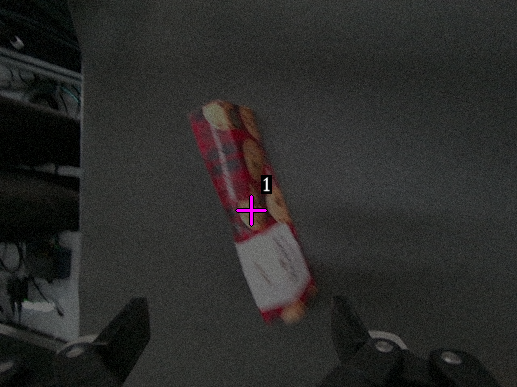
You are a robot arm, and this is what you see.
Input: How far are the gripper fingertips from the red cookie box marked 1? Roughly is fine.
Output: 182mm
